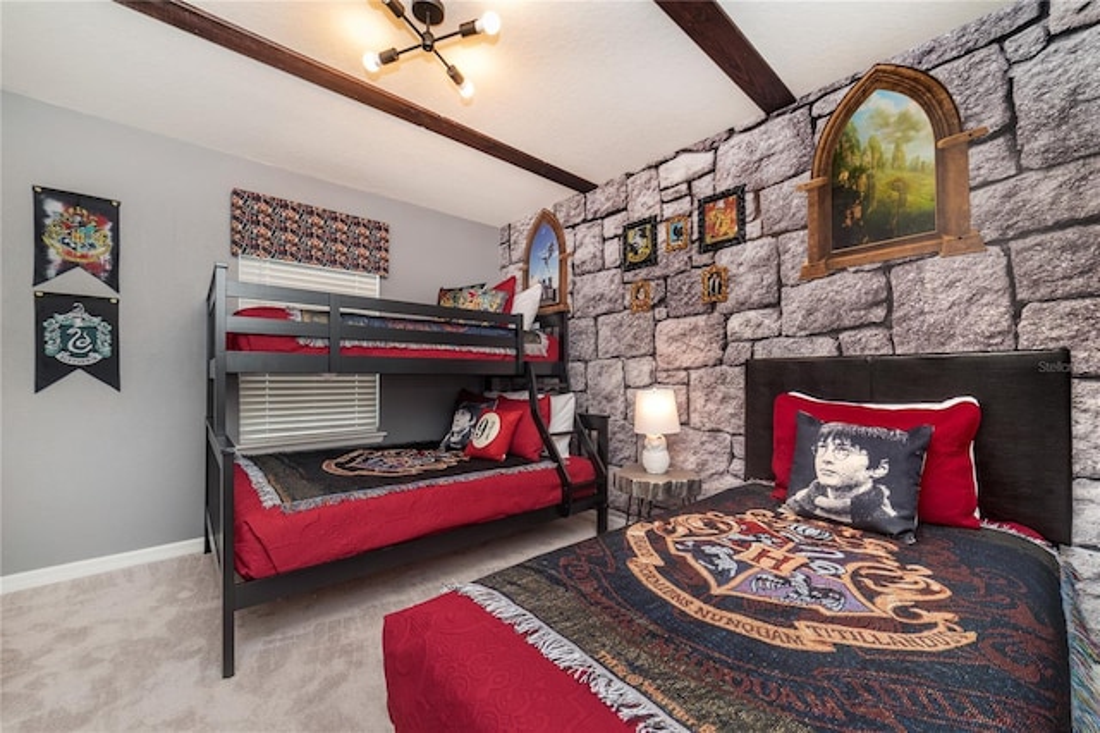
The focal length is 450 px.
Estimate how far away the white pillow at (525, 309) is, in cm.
320.5
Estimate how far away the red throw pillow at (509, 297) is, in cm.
337.7
